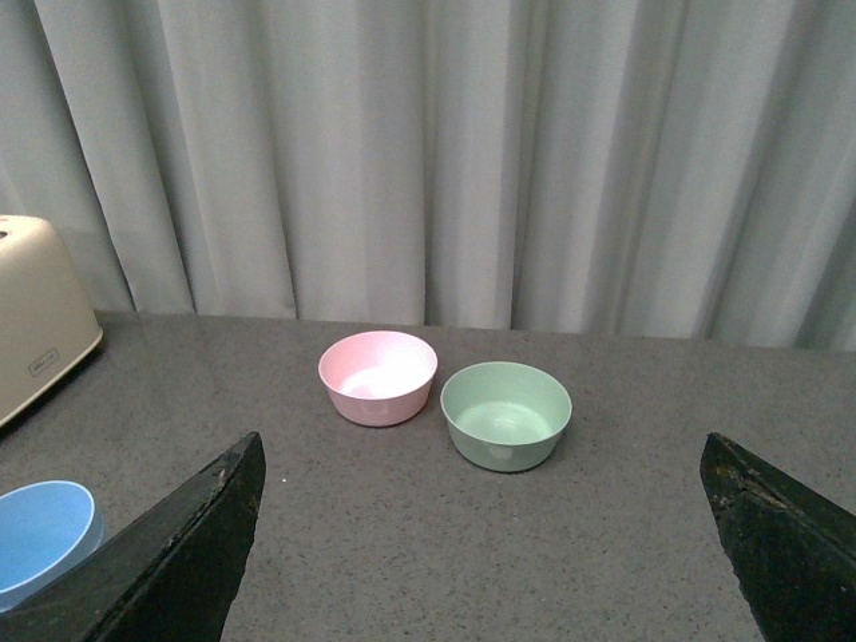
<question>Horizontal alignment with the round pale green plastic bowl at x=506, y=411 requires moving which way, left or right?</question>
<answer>right</answer>
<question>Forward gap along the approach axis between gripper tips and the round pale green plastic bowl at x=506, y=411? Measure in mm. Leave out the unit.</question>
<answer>345</answer>
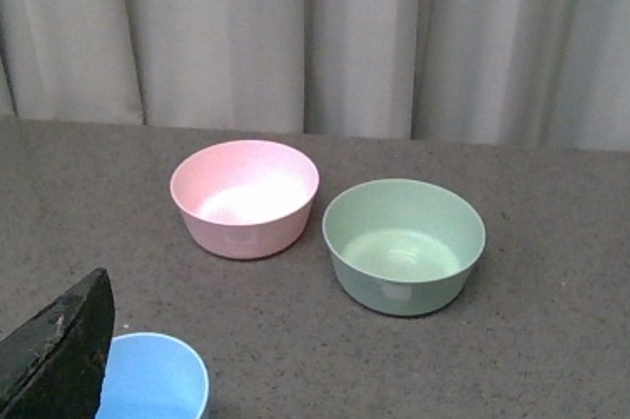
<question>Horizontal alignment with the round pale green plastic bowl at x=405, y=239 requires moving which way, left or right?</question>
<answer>right</answer>
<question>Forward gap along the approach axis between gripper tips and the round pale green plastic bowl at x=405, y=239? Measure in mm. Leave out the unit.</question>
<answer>348</answer>
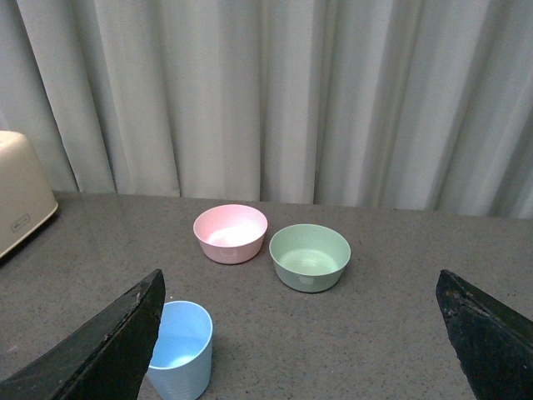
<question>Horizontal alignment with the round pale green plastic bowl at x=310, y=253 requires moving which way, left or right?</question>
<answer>right</answer>
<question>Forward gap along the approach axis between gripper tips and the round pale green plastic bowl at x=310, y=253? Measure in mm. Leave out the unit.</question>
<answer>349</answer>
